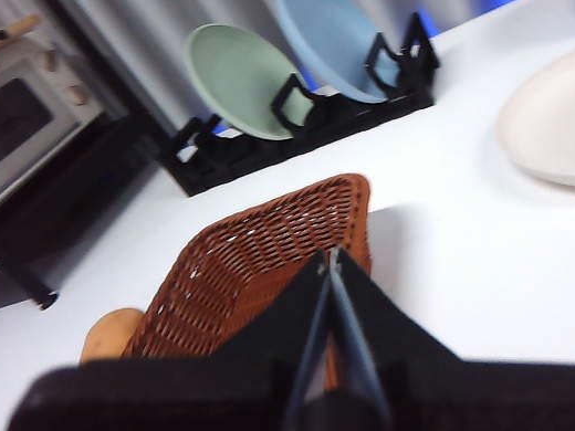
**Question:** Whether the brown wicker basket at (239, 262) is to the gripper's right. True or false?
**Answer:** False.

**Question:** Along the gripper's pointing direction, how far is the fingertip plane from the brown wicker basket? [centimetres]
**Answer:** About 28.6 centimeters.

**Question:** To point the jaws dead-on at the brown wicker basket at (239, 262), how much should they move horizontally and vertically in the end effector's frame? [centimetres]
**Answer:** 8.4 centimeters to the left, then 17.9 centimeters down.

